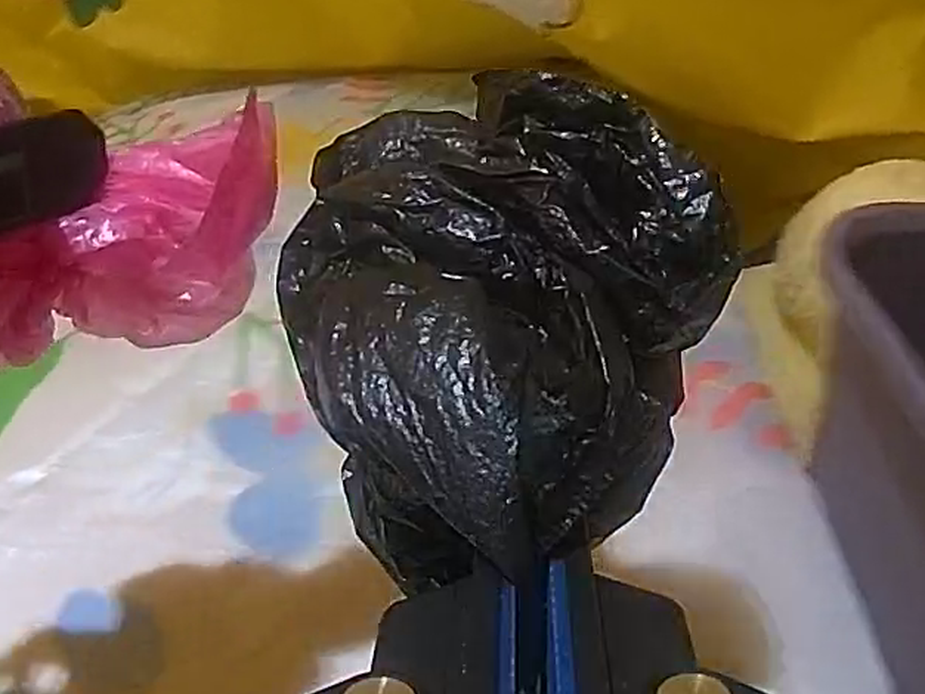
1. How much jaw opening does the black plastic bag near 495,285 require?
Somewhere near 6.4 centimetres.
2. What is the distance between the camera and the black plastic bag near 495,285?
Depth: 11.8 centimetres.
